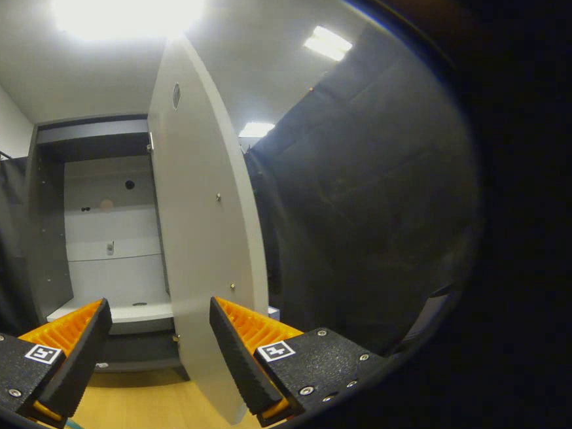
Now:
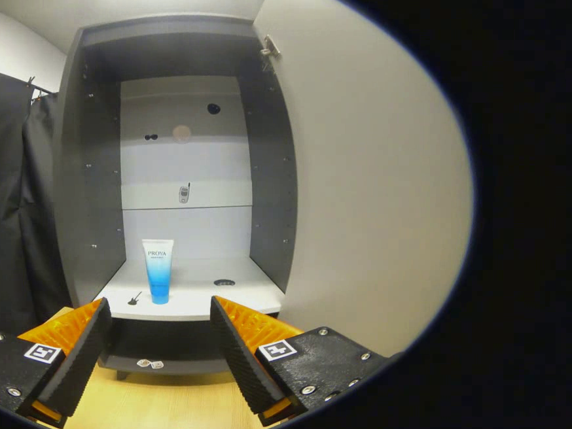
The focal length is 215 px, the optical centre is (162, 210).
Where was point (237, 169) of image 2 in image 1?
[147, 228]
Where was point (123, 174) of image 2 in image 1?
[67, 235]
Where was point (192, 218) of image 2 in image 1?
[118, 266]
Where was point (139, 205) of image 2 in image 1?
[79, 258]
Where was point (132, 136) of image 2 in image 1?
[72, 207]
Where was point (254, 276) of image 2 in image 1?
[162, 301]
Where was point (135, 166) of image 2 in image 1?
[75, 230]
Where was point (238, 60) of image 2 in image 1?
[145, 146]
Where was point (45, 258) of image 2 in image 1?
[9, 303]
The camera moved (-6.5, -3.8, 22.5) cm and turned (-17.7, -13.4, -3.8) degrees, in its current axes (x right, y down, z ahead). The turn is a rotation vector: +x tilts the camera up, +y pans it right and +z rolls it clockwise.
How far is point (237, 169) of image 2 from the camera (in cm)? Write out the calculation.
Match in image 1: (147, 228)
Lens distortion: too large to triangulate
Depth by eye ≈ 51.3 cm
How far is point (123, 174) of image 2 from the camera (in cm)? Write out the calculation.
Match in image 1: (67, 235)
Lens distortion: too large to triangulate
Depth by eye ≈ 54.0 cm
